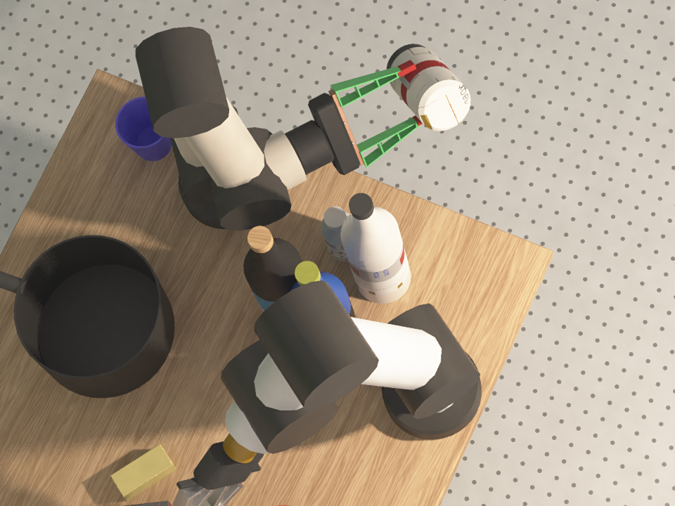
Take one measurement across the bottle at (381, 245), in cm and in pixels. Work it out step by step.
Physical size ≈ 7.3 cm
Endpoints: (347, 255), (401, 240)
Size in the image = √((401 − 347)² + (255 − 240)²) = 56 px
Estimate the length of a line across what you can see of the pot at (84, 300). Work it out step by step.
Physical size ≈ 22.4 cm
Endpoints: (57, 243), (129, 392)
Size in the image = √((129 − 57)² + (392 − 243)²) = 165 px
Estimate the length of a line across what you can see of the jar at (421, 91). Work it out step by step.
Physical size ≈ 7.2 cm
Endpoints: (407, 105), (447, 68)
Size in the image = √((447 − 407)² + (105 − 68)²) = 54 px
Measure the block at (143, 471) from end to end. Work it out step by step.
Physical size ≈ 7.8 cm
Endpoints: (118, 488), (168, 456)
Size in the image = √((168 − 118)² + (488 − 456)²) = 59 px
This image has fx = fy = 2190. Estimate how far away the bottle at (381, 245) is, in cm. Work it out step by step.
Distance = focal length × physical size / size in the image = 2190 × 7.3 / 56 = 285.5 cm
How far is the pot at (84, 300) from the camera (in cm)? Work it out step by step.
Distance = focal length × physical size / size in the image = 2190 × 22.4 / 165 = 297.3 cm
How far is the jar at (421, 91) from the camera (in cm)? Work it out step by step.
Distance = focal length × physical size / size in the image = 2190 × 7.2 / 54 = 292.0 cm
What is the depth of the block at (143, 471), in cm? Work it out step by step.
Distance = focal length × physical size / size in the image = 2190 × 7.8 / 59 = 289.5 cm
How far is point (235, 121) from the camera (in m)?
2.771
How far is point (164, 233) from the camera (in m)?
3.058
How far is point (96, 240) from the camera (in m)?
2.957
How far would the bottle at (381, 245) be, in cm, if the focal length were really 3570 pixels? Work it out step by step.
Distance = focal length × physical size / size in the image = 3570 × 7.3 / 56 = 465.4 cm
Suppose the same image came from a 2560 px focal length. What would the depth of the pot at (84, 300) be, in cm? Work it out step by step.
Distance = focal length × physical size / size in the image = 2560 × 22.4 / 165 = 347.5 cm
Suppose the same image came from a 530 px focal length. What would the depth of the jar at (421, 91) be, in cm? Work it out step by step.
Distance = focal length × physical size / size in the image = 530 × 7.2 / 54 = 70.7 cm
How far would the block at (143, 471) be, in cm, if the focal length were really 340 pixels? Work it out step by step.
Distance = focal length × physical size / size in the image = 340 × 7.8 / 59 = 44.9 cm
